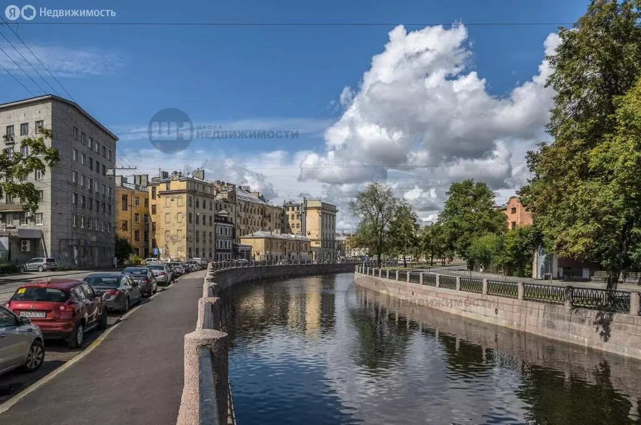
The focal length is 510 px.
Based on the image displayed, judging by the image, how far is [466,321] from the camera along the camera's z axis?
29844mm

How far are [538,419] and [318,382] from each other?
259 inches

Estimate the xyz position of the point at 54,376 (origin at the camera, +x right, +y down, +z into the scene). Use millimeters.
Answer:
(-5556, 3422, 10586)

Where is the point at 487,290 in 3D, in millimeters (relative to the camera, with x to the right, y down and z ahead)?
(9931, 4639, 30141)

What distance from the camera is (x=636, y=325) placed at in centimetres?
1914

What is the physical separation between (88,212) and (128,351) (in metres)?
60.3

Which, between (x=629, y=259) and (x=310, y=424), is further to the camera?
(x=629, y=259)

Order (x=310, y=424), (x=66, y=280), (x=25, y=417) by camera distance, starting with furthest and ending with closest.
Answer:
(x=66, y=280) → (x=310, y=424) → (x=25, y=417)

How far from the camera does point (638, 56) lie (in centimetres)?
2117

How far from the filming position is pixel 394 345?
2292 cm

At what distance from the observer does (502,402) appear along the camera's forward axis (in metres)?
14.5

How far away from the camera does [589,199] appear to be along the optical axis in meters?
19.1

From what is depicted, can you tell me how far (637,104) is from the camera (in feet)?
54.7

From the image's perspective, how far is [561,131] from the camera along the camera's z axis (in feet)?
77.6

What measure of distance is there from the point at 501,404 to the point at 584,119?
14534mm

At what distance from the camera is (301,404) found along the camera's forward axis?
46.3 ft

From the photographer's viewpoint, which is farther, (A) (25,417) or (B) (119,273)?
(B) (119,273)

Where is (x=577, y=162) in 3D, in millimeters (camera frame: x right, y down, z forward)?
(10832, -2124, 21344)

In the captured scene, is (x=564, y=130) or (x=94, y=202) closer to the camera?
(x=564, y=130)

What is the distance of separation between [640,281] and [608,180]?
80.5 feet

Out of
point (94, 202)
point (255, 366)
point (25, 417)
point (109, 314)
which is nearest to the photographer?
point (25, 417)

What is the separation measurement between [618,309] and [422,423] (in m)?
12.5

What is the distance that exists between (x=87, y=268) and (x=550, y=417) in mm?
59416
